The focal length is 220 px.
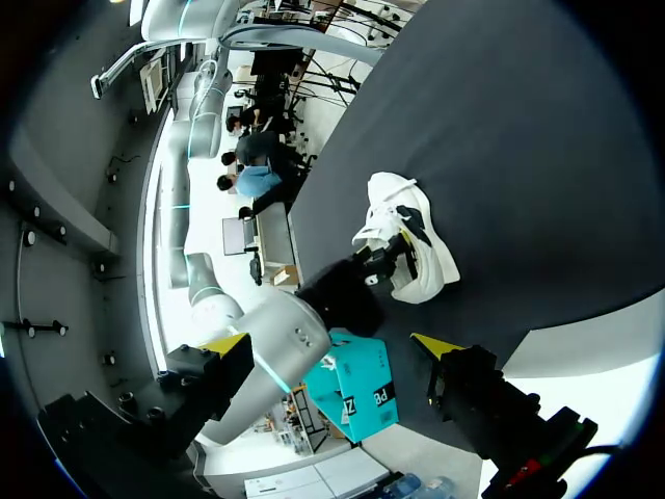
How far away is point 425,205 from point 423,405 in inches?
18.85

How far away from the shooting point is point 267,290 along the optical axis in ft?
10.855

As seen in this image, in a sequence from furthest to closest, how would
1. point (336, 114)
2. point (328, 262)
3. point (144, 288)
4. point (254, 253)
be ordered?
point (254, 253) > point (144, 288) > point (336, 114) > point (328, 262)

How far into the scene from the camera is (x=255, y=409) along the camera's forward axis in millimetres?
161

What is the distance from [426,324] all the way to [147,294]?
3322 mm

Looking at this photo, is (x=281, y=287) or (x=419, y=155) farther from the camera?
(x=281, y=287)

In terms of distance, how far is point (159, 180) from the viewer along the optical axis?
2.873 metres

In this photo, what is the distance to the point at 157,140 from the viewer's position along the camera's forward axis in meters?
2.539

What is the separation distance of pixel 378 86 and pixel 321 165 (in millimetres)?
398

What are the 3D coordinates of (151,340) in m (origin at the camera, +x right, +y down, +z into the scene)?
(-2.463, 1.177, 2.091)

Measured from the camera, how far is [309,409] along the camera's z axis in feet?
9.966

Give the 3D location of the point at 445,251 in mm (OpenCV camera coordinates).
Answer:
(206, -7, 356)

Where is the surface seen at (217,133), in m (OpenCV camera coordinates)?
(-0.324, -0.348, 0.501)

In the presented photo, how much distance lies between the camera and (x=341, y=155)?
648 millimetres

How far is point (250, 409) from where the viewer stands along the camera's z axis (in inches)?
6.22

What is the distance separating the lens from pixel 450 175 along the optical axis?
0.327 meters

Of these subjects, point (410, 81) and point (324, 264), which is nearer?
point (410, 81)

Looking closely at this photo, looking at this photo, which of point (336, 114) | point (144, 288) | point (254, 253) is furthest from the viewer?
point (254, 253)

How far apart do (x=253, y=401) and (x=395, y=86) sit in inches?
24.10

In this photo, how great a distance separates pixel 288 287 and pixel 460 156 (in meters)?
3.395

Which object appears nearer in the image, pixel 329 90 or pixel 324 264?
pixel 324 264

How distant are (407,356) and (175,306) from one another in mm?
3385

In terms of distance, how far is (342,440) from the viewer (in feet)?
8.566
